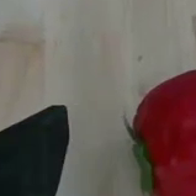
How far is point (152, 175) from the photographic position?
0.552 feet

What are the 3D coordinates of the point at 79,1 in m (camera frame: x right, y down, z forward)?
(-0.010, -0.058, 0.242)

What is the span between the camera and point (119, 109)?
0.22 m

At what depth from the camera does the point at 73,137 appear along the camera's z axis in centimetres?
21.8

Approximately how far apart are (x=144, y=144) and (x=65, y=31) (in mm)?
96

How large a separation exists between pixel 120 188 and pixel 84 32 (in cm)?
9.0

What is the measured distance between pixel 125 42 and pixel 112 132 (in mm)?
53

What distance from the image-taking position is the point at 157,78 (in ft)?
0.74

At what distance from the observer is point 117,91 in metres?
0.23

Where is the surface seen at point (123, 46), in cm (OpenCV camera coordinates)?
(1.6, -3.0, 23.3)

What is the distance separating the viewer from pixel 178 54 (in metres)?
0.23

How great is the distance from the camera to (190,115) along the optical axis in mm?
159

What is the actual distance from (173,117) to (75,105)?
0.246 feet

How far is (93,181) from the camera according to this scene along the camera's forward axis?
21.1 cm

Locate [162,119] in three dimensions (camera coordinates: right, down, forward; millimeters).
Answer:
(27, 9, 164)

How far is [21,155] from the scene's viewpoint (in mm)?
85
